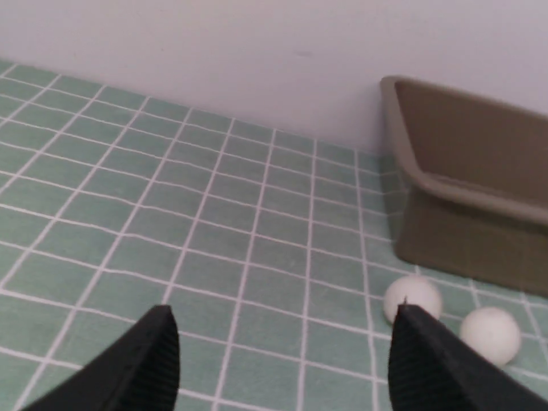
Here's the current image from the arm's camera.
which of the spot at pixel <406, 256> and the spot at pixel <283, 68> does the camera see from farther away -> spot at pixel <283, 68>
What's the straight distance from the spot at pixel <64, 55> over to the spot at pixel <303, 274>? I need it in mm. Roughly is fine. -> 372
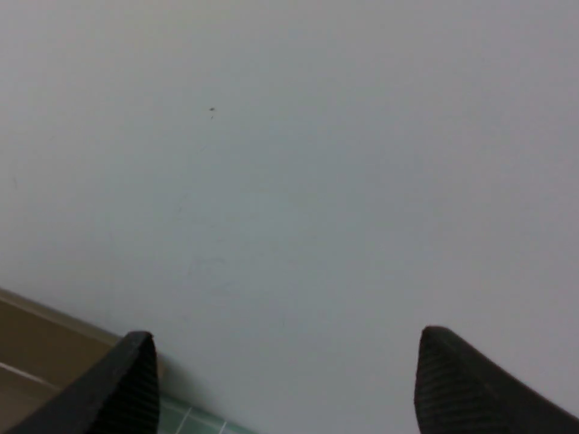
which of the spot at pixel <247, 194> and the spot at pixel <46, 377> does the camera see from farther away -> spot at pixel <46, 377>
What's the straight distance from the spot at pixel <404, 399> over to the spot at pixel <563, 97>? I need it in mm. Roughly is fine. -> 344
